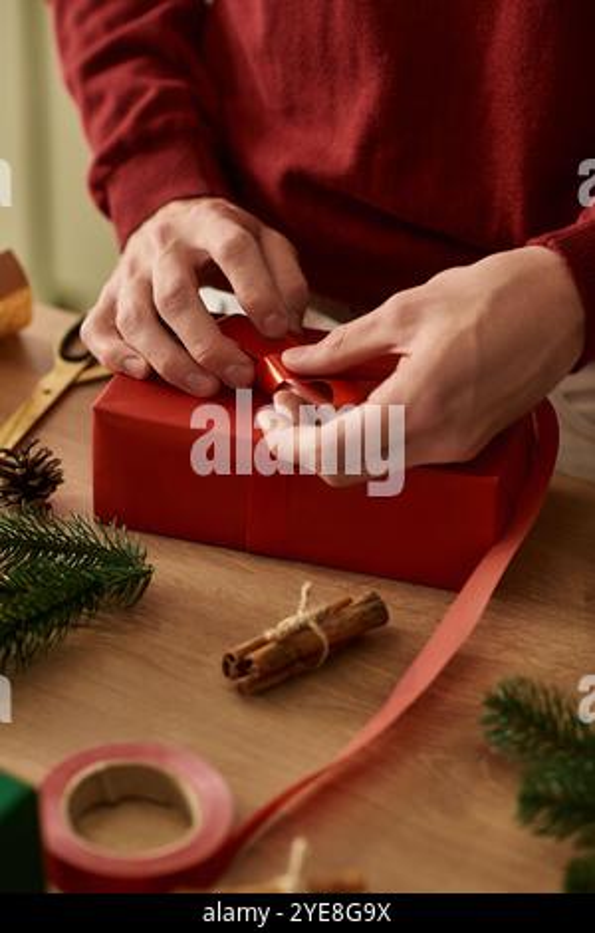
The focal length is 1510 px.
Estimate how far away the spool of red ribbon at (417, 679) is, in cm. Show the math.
Opposite edges: (45, 860), (547, 488)
Actual size ≈ 34.5 cm
Size in pixels = √((547 - 45)² + (860 - 488)²) = 625 px
Distance from the camera = focal length × actual size / size in pixels = 1510 × 34.5 / 625 = 83.4 cm
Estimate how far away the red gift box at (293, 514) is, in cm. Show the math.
Opposite edges: (92, 462), (515, 506)
Actual size ≈ 30.4 cm
Size in pixels = √((515 - 92)² + (506 - 462)²) = 425 px
Distance from the camera = focal length × actual size / size in pixels = 1510 × 30.4 / 425 = 108.0 cm
